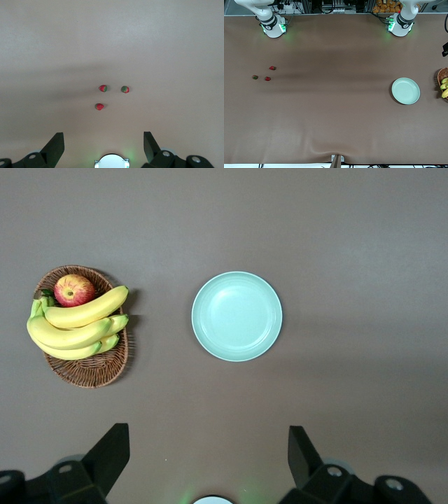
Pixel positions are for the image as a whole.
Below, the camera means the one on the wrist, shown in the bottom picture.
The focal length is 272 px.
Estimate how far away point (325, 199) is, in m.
0.564
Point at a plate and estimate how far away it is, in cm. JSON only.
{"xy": [237, 316], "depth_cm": 60.9}
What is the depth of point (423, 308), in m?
0.599
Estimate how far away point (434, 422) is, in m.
0.646
